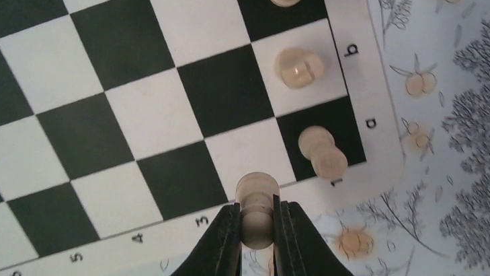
Do you know how wide the pawn located at [316, 146] is? [millimetres] Roughly is fine. Digits only.
Answer:
12
How far into the scene is the board located at [134, 107], counting from the camera? [millimetres] Roughly is fine. Digits only.
Answer:
140
please estimate depth for the pawn located at [316, 146]
[millimetres] Roughly is fine. Digits only.
Answer:
127
